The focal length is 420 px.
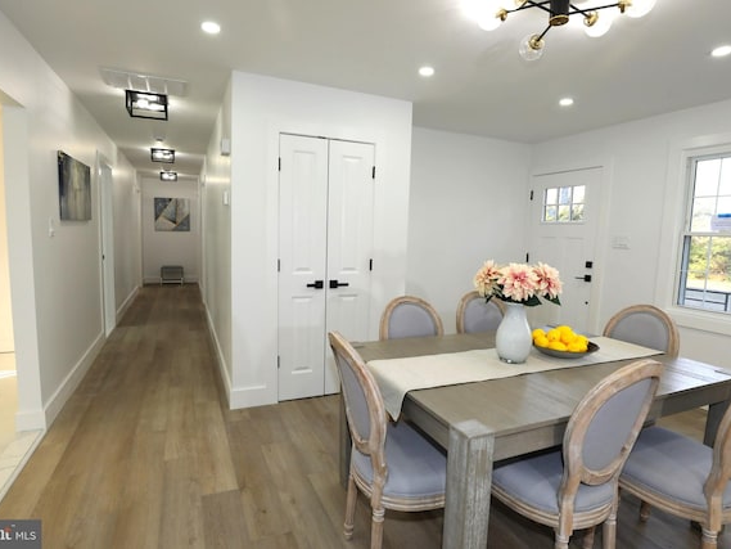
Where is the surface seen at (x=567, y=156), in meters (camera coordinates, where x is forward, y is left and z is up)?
(4.57, -2.17, 1.27)

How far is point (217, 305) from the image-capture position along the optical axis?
14.6ft

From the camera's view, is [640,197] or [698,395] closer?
[698,395]

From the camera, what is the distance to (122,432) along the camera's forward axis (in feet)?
9.00

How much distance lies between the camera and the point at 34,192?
264cm

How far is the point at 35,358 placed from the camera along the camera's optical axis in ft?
8.77

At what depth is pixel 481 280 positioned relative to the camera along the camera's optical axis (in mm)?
2020

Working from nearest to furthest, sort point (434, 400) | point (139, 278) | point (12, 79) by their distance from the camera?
point (434, 400), point (12, 79), point (139, 278)

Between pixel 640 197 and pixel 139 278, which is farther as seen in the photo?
pixel 139 278

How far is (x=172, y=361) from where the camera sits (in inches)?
165

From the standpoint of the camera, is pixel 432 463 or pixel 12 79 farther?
pixel 12 79

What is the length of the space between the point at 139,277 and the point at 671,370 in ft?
29.5

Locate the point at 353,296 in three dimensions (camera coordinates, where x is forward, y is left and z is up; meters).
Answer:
(3.49, 0.10, -0.18)

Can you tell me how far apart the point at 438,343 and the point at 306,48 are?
75.4 inches

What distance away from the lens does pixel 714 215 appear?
3.44m

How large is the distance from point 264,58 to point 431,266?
8.96 feet

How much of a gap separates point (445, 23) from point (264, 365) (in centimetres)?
255

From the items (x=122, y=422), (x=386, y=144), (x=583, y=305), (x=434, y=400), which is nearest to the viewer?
(x=434, y=400)

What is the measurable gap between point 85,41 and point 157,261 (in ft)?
25.0

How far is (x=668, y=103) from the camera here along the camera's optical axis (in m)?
3.39

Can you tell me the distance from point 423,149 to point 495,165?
0.95 metres

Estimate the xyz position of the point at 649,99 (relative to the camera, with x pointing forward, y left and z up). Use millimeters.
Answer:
(3306, -2213, 1362)

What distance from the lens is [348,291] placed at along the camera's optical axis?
11.4 feet
